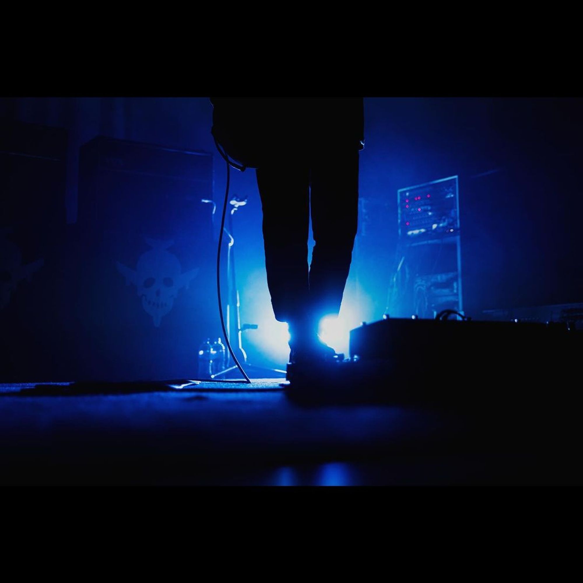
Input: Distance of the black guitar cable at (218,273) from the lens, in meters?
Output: ~3.0 m
